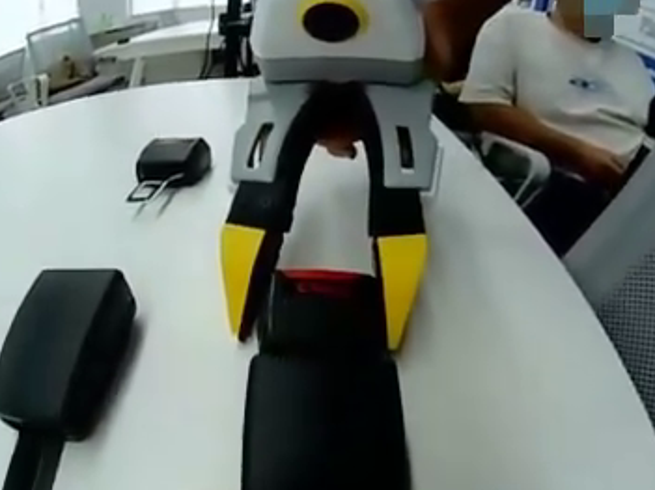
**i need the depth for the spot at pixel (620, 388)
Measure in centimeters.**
Approximately 16.4 centimeters.

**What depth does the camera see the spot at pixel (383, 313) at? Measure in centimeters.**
Approximately 16.2 centimeters.

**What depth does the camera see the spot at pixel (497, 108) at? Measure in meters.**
Approximately 0.917 meters.

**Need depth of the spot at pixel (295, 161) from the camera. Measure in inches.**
Approximately 7.9 inches.

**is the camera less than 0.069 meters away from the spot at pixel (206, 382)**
No.

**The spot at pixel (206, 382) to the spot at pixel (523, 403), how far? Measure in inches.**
Approximately 5.5 inches.

